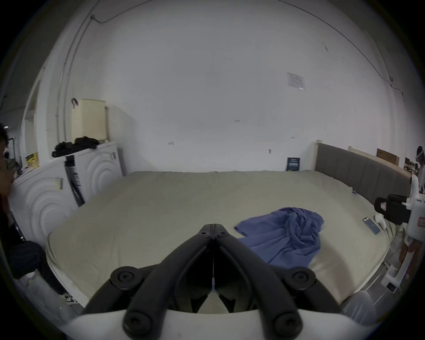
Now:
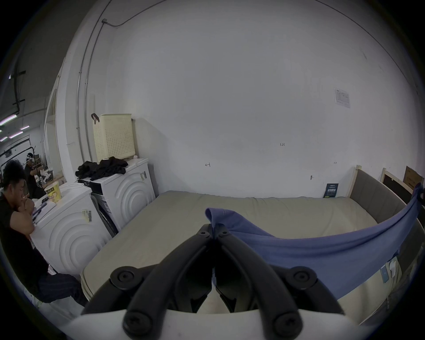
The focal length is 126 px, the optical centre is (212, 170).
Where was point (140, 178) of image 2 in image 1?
[109, 158]
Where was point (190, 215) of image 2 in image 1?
[153, 184]
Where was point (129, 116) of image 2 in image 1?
[103, 103]
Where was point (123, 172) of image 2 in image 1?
[95, 148]
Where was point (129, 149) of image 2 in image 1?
[101, 133]
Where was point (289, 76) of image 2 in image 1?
[244, 64]
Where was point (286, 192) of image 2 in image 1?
[246, 166]
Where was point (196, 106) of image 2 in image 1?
[162, 92]
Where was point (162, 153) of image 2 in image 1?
[130, 136]
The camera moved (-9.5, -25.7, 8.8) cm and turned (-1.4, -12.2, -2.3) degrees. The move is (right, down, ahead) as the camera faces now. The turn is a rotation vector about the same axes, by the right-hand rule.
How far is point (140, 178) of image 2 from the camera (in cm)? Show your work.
In image 1: (109, 158)
Lens distortion: too large to triangulate
Depth by eye ≈ 103.7 cm
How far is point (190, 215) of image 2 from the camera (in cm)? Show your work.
In image 1: (153, 184)
Lens distortion: too large to triangulate
Depth by eye ≈ 86.4 cm
